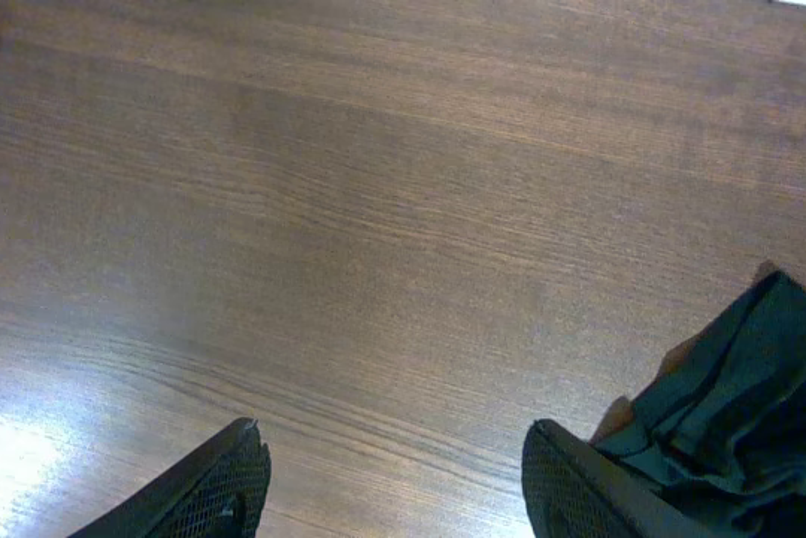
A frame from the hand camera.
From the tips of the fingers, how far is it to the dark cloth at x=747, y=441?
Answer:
Roughly 364 millimeters.
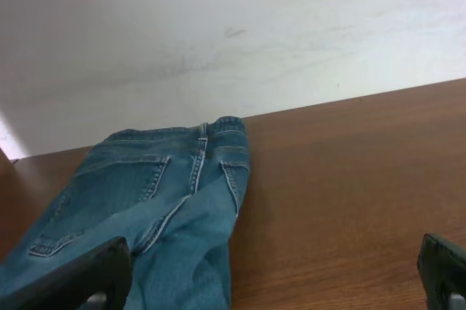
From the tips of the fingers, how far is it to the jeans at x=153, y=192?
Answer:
Roughly 295 millimeters.
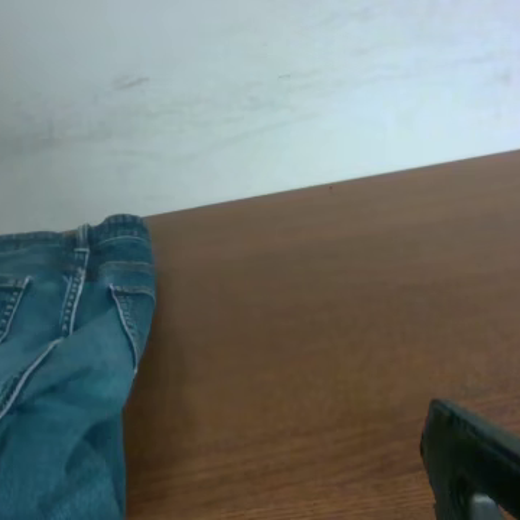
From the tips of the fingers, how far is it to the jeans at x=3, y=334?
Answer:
Roughly 296 millimeters.
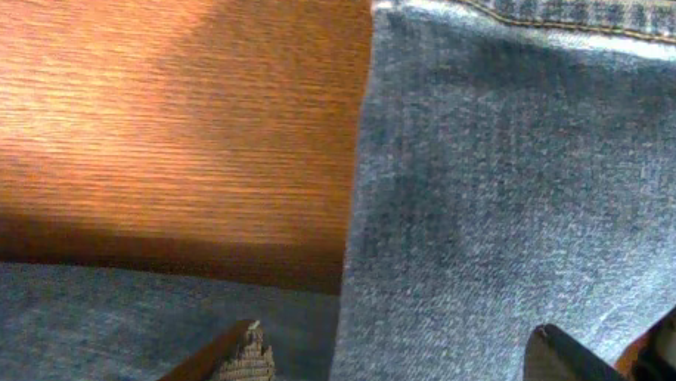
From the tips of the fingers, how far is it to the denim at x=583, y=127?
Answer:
Roughly 82 millimeters.
